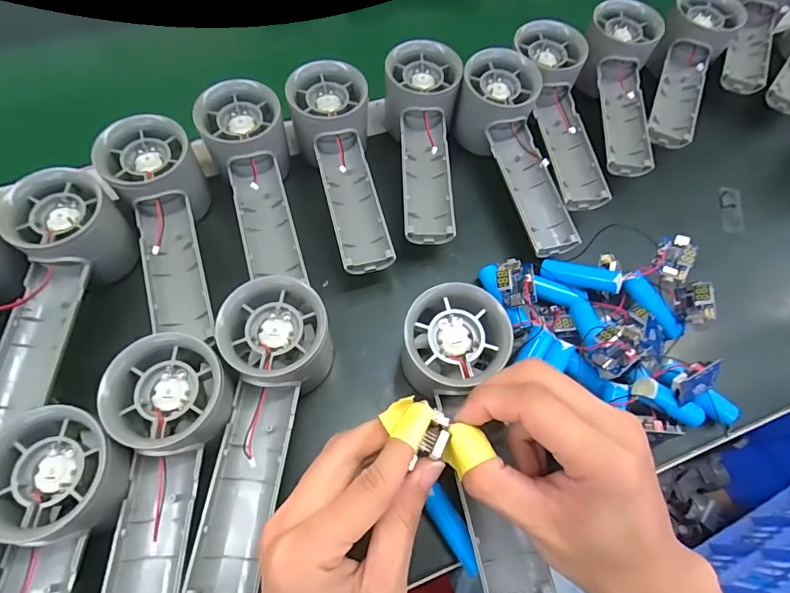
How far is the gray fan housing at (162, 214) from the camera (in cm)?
29.0
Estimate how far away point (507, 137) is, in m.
0.305
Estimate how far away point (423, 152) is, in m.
0.306
